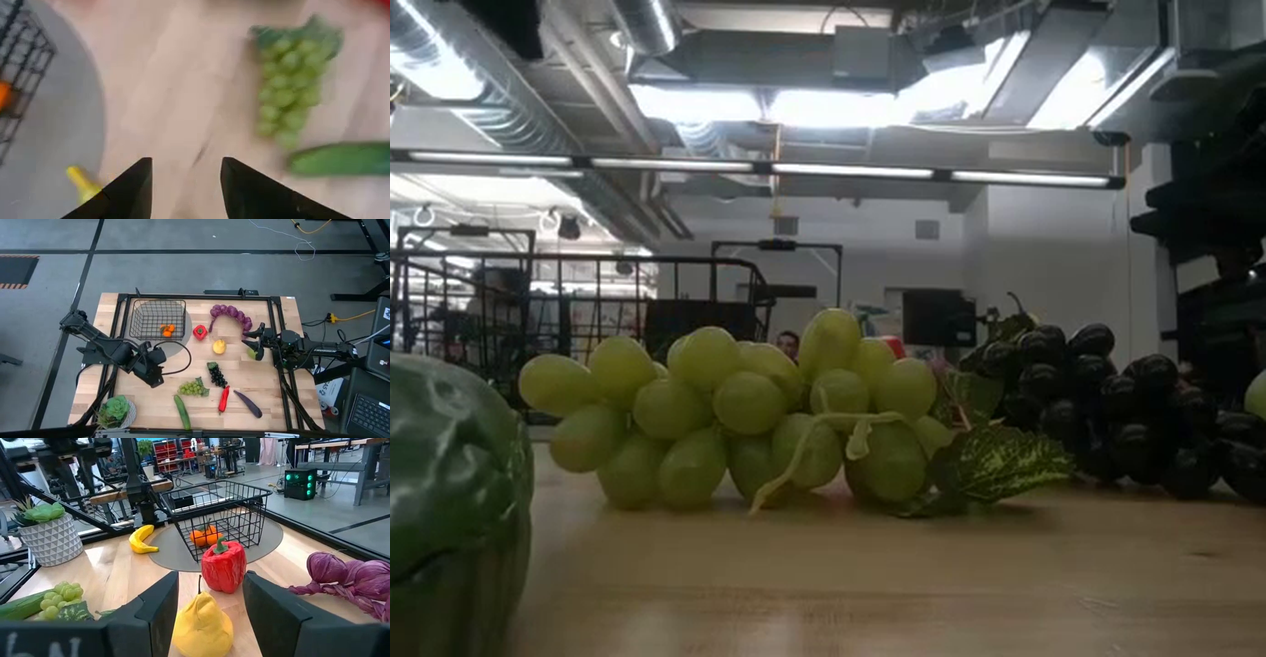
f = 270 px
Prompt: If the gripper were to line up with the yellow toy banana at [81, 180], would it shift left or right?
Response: left

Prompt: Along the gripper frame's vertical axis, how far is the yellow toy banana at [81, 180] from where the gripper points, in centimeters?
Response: down by 10.0 cm

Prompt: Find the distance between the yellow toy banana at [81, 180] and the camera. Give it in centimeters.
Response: 29.1 cm

